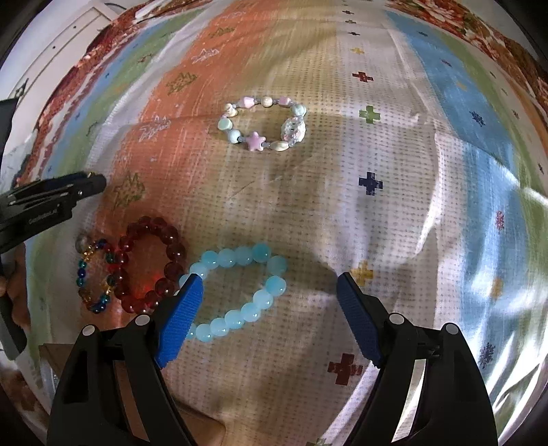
1. Depth of pixel x=269, y=119 from the viewer? Round it.
Around 0.14 metres.
2. If I'm looking through this camera, how far away is pixel x=445, y=284? Round it.
0.10 metres from the camera.
3. Give the depth of pixel x=154, y=106 relative to the camera. Round it.
Pixel x=154, y=106 sits about 0.18 metres away.
4. What's the z-distance of pixel x=96, y=166 from the camera? Round it.
The camera is 0.17 metres from pixel x=96, y=166.
5. nearer the camera? pixel x=144, y=298 or pixel x=106, y=201
That's pixel x=144, y=298.
6. Calculate the distance from pixel x=269, y=119 to pixel x=154, y=106. Round it.
Approximately 0.14 metres.
7. Give me the depth of pixel x=239, y=92. Round it.
About 0.16 metres.
